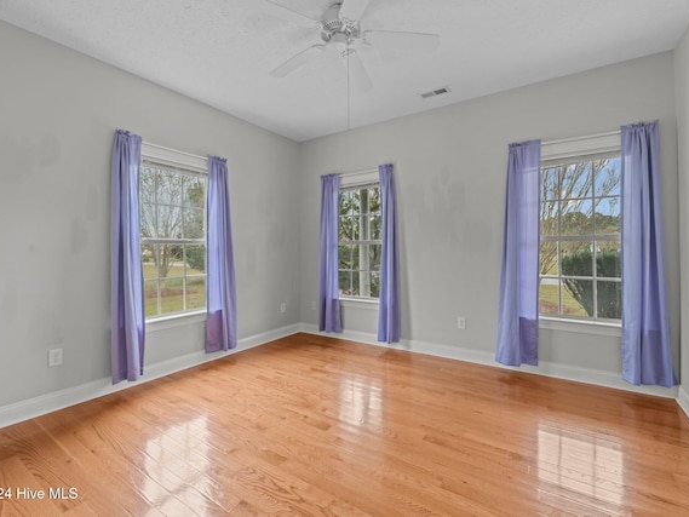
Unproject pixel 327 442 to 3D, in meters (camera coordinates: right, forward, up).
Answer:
(-0.10, 2.13, -1.17)

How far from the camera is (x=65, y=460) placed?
6.56 feet

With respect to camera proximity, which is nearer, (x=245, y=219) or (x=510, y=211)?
(x=510, y=211)

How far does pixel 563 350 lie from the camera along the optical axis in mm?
3069

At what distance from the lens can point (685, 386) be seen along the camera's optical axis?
245cm

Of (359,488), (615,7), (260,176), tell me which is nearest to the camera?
(359,488)

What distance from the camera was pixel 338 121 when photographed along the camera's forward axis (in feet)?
13.9

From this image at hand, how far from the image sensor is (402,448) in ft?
6.69

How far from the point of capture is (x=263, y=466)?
190 centimetres

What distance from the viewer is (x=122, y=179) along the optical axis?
116 inches

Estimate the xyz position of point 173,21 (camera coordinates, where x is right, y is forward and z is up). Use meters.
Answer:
(-1.20, 2.39, 1.68)

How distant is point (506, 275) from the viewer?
3231 millimetres

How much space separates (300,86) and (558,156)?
2.60 m

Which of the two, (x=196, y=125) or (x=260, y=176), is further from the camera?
(x=260, y=176)

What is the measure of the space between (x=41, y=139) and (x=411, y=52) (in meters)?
2.95

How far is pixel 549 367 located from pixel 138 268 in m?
3.91

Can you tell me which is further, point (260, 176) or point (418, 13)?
point (260, 176)

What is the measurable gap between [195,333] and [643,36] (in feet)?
15.8

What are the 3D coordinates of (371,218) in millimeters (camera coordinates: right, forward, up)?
(367, 4483, 540)

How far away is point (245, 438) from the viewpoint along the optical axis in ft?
7.19

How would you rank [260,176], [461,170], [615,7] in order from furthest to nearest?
[260,176] → [461,170] → [615,7]

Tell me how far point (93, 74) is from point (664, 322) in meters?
5.08

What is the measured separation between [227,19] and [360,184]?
8.04 ft
